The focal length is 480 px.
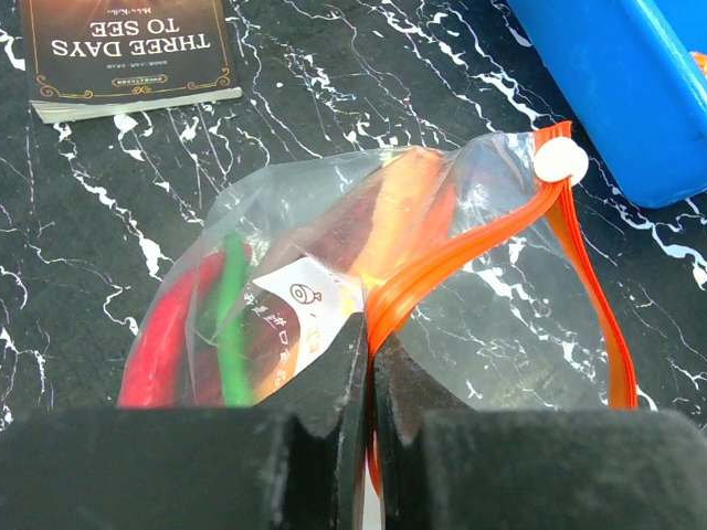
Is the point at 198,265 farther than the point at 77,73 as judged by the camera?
No

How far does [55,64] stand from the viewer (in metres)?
0.356

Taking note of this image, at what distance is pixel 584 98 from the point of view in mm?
372

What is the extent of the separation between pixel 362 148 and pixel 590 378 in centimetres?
24.5

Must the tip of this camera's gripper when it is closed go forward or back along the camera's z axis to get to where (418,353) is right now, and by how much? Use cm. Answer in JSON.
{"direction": "forward", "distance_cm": 18.5}

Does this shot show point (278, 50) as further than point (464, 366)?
Yes

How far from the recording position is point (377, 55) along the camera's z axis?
0.409 meters

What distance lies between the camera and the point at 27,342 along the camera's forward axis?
1.026 feet

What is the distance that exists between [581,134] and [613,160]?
5.0 centimetres

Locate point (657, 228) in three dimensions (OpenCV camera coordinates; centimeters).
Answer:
(25.4, -3.1, 38.4)

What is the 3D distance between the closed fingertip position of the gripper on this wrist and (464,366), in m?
0.206

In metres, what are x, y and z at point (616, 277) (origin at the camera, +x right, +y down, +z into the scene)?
(0.209, 0.010, 0.367)

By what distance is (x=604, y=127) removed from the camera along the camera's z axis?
36.3cm

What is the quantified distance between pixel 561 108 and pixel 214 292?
33.0 centimetres

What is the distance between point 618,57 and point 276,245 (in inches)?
10.66

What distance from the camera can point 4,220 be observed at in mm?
336

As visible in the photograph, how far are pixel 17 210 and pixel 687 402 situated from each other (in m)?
0.502

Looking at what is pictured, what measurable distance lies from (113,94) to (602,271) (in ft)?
1.302

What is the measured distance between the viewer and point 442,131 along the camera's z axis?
15.41 inches

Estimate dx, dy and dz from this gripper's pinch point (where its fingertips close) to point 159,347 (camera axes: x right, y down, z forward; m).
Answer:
(-0.132, 0.034, 0.168)

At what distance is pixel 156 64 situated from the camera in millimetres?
374

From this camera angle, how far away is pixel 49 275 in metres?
0.327

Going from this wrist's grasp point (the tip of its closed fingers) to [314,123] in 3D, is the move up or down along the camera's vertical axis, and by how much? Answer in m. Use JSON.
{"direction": "up", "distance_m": 0.133}

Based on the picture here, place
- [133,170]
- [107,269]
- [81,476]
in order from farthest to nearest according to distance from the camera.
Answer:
[133,170] > [107,269] > [81,476]

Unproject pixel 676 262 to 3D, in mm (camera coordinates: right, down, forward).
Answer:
(265, -2, 376)

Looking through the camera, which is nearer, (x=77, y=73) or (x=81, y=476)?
(x=81, y=476)

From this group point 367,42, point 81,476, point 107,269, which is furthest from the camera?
point 367,42
